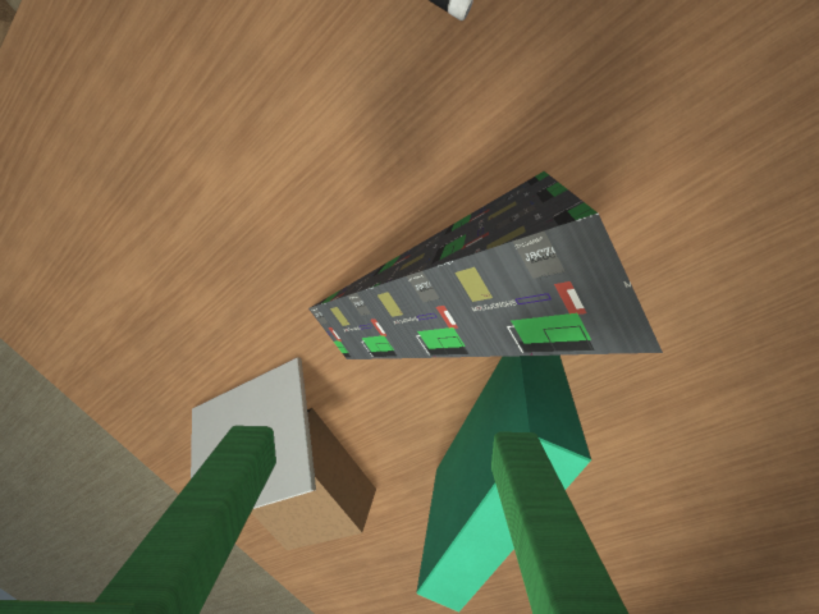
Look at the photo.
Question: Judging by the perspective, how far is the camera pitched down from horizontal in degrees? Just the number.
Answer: 63

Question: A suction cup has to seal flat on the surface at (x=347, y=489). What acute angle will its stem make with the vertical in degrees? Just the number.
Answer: 90

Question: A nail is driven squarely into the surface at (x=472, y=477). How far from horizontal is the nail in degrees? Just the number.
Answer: 0

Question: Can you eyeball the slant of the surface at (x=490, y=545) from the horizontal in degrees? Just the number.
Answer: 0

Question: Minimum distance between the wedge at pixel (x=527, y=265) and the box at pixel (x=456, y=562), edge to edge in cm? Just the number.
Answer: 3.3

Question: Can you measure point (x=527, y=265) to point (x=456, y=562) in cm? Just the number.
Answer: 17.4

